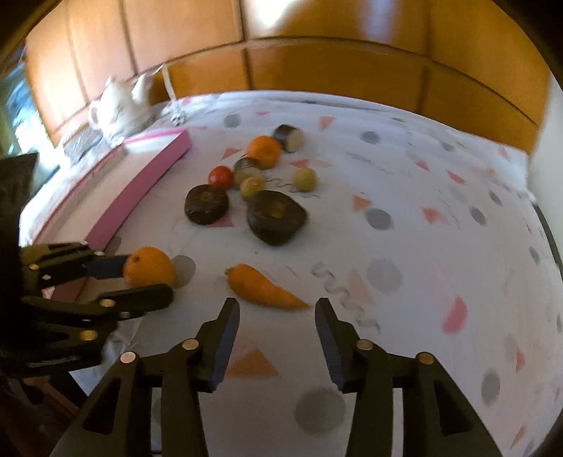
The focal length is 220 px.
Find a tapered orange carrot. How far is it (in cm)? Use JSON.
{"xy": [264, 287], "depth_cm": 14.0}
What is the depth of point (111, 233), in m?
0.187
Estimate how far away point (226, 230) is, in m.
0.192
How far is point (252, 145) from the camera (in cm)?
23.3
